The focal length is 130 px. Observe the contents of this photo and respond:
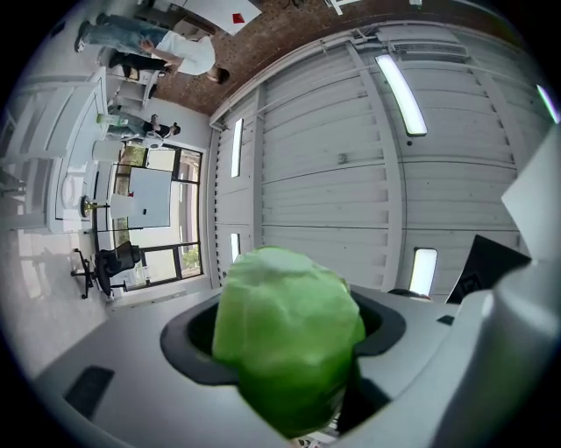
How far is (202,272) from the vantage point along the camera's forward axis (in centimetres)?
339.4

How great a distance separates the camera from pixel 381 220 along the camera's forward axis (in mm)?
1256

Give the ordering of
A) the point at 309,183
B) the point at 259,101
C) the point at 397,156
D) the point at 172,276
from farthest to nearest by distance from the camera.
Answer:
1. the point at 172,276
2. the point at 259,101
3. the point at 309,183
4. the point at 397,156

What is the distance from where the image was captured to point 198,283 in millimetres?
3108

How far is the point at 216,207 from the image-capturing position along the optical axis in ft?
10.870

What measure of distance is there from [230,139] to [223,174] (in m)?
0.946

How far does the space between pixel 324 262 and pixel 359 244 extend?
504mm

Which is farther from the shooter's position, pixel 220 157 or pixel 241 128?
pixel 220 157

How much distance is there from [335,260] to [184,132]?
4.424m

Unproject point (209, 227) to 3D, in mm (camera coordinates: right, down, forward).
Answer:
(-1966, 124, 3260)

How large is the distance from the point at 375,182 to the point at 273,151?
1633mm

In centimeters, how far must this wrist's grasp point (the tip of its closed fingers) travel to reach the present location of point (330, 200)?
163.3

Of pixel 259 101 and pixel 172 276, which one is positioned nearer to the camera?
pixel 259 101

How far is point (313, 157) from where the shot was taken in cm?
169.3

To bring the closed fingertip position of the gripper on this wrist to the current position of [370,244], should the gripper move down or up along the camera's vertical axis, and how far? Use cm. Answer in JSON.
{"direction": "down", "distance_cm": 18.9}

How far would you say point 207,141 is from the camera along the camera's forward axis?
10.246 ft

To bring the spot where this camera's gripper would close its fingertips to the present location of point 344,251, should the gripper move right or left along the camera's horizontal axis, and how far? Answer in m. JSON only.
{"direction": "right", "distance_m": 0.749}

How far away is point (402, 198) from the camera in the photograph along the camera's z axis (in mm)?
1113

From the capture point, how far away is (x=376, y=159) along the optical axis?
1237mm

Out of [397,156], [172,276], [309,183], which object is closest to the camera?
[397,156]

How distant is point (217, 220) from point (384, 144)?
143.12 inches

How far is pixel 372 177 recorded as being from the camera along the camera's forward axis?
1.288 metres

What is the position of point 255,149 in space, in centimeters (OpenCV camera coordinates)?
(-47.4, -129.3, 209.7)

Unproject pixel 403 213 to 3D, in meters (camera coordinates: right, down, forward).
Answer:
(1.283, -0.109, 1.114)

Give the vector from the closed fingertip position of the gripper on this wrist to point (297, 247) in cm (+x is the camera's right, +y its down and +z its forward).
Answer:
(20.8, 29.6, 178.8)

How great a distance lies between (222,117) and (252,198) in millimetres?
3271

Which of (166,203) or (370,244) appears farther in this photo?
(166,203)
